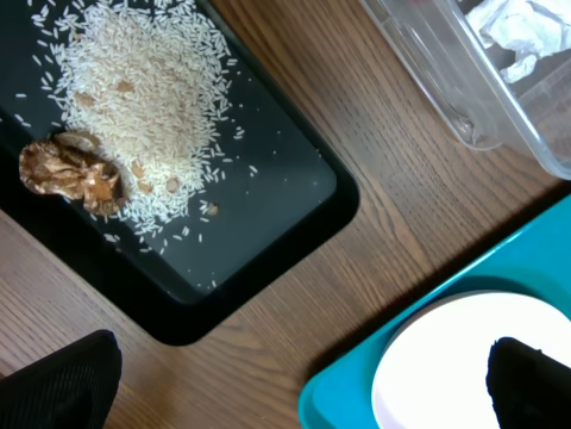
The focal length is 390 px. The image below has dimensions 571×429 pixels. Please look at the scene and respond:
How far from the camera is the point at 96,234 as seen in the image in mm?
302

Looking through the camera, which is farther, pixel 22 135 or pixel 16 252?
pixel 16 252

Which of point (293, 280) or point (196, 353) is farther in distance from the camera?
point (196, 353)

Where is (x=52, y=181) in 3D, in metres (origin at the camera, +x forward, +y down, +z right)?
(0.263, -0.022, -0.154)

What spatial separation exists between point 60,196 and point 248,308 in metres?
0.167

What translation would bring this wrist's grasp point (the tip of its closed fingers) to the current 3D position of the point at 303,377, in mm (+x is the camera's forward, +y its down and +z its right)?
(256, 114, 13)

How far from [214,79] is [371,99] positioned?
4.32 inches

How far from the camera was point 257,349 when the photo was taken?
1.120 feet

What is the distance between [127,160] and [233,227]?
0.294 feet

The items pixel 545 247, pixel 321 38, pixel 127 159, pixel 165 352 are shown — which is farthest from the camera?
pixel 165 352

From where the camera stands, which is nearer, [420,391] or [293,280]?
[293,280]

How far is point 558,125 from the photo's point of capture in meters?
0.276

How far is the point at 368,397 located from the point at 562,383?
323 millimetres

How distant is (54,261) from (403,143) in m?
0.286

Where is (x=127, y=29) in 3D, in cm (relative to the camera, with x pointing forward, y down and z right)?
(25.5, -12.0, -10.2)

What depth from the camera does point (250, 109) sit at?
10.75 inches

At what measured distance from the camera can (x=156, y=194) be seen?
29.2 centimetres

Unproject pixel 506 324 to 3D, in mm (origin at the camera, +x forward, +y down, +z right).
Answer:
(325, 96, 192)

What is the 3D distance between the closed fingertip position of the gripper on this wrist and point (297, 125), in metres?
0.207

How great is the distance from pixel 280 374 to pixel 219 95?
244 mm

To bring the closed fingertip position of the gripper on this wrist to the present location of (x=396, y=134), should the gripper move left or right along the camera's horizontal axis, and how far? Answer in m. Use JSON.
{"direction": "right", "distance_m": 0.077}

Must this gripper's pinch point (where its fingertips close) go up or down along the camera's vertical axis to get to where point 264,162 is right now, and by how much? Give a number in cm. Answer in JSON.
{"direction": "up", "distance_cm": 7.2}

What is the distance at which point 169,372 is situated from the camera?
35.0 centimetres

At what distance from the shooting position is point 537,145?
17.6 cm

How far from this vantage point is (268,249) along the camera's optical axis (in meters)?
0.308

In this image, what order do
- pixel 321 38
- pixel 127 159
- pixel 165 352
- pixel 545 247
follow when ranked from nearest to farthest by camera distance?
pixel 321 38 → pixel 127 159 → pixel 545 247 → pixel 165 352

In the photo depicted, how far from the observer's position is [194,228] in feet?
0.991
